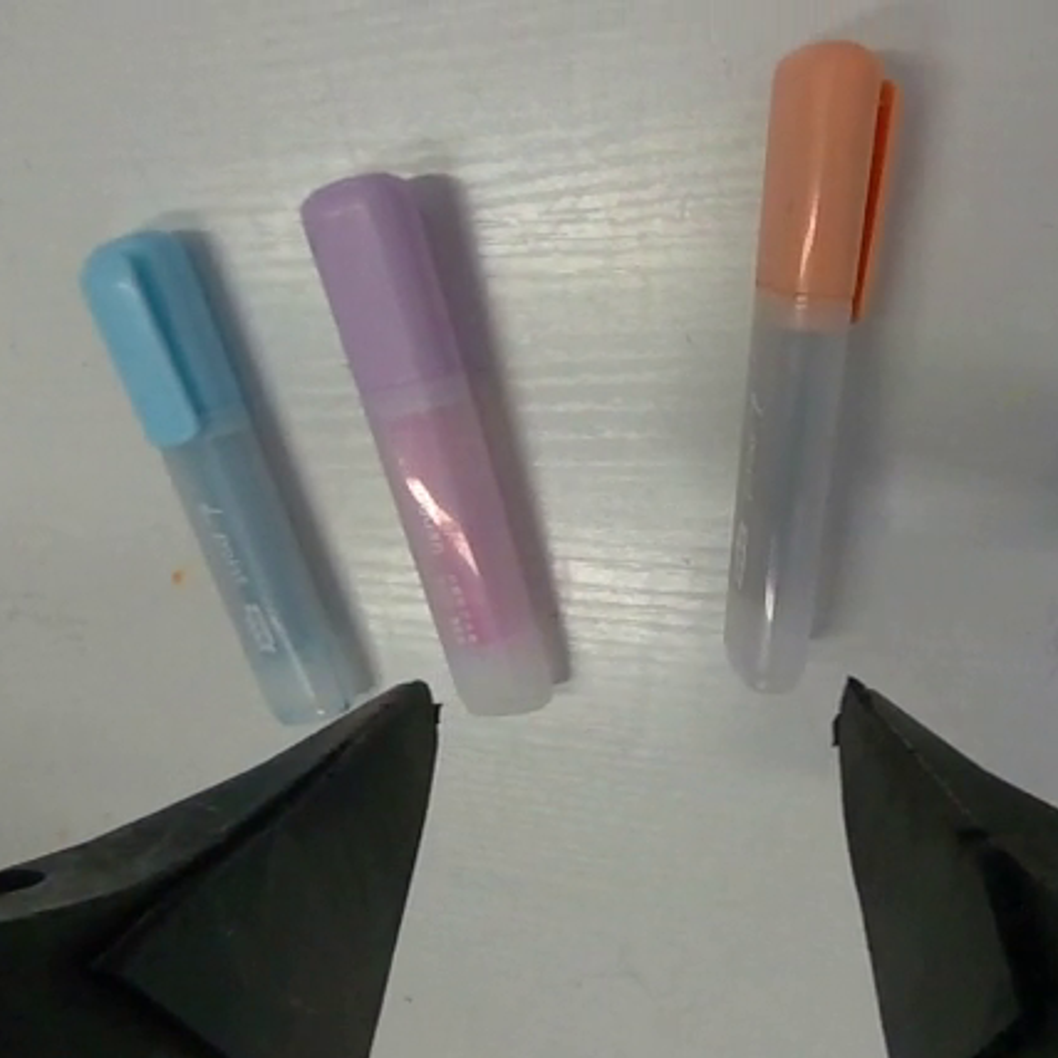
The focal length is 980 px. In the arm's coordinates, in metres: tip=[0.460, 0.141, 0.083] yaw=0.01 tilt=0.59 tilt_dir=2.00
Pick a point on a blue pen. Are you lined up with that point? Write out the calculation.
Blue pen: at (142, 286)
Spot straight below the gripper: (725, 575)
Offset right in the picture ≈ -0.123 m
Offset up in the picture ≈ 0.059 m
Picture right, in the arm's axes = (cos(yaw), sin(yaw)) = (cos(0.01), sin(0.01)) = (1.000, 0.010)
Picture up, in the arm's axes = (-sin(yaw), cos(yaw)) = (-0.010, 1.000)
Move = offset right × picture right + offset up × picture up = -0.123 × (1.000, 0.010) + 0.059 × (-0.010, 1.000) = (-0.124, 0.058) m
Goal = tip + move = (0.460, 0.141) + (-0.124, 0.058) = (0.336, 0.199) m
Distance to move = √((-0.124)² + 0.058²) = 0.137 m
Lined up (within 0.02 m)? 0.137 ≥ 0.02, so no
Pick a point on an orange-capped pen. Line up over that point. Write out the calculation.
Orange-capped pen: at (836, 105)
Spot straight below the gripper: (725, 575)
Offset right in the picture ≈ 0.021 m
Offset up in the picture ≈ 0.089 m
Picture right, in the arm's axes = (cos(yaw), sin(yaw)) = (cos(0.01), sin(0.01)) = (1.000, 0.010)
Picture up, in the arm's axes = (-sin(yaw), cos(yaw)) = (-0.010, 1.000)
Move = offset right × picture right + offset up × picture up = 0.021 × (1.000, 0.010) + 0.089 × (-0.010, 1.000) = (0.020, 0.089) m
Goal = tip + move = (0.460, 0.141) + (0.020, 0.089) = (0.480, 0.230) m
Distance to move = √(0.020² + 0.089²) = 0.091 m
Lined up before the move (within 0.02 m)? 0.091 ≥ 0.02, so no
